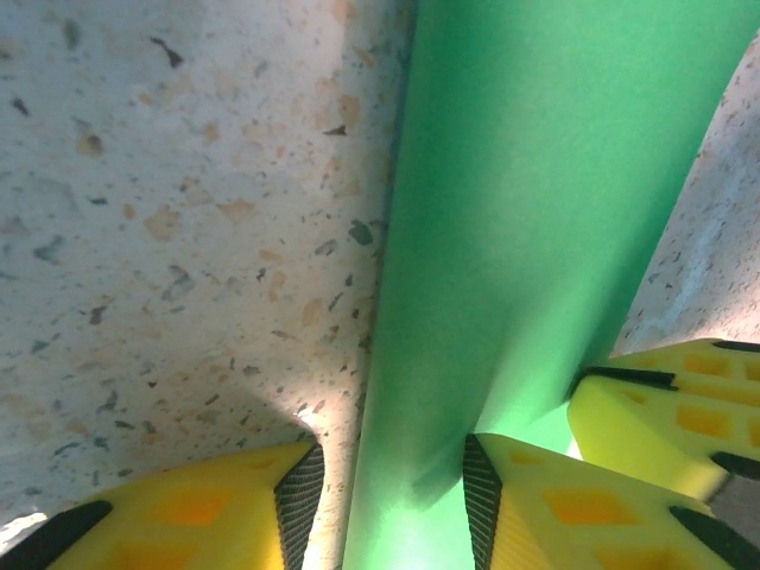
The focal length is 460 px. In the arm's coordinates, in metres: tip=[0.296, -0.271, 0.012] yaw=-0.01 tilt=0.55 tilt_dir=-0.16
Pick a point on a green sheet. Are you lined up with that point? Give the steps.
Green sheet: pixel (558, 115)
Where the gripper would land: (386, 454)
Error right in the picture ~ 0.030 m
Error up in the picture ~ 0.063 m
Picture right, in the arm's axes = (cos(yaw), sin(yaw)) = (cos(-0.01), sin(-0.01)) = (1.000, -0.010)
Picture up, in the arm's axes = (-sin(yaw), cos(yaw)) = (0.010, 1.000)
Move = error right * picture right + error up * picture up = 0.030 * (1.000, -0.010) + 0.063 * (0.010, 1.000) = (0.031, 0.063) m
Goal = tip + move = (0.296, -0.271) + (0.031, 0.063) = (0.327, -0.208) m
Length of the move = sqrt(0.031**2 + 0.063**2) = 0.070 m
Lined up (within 0.02 m)? 0.070 >= 0.02, so no
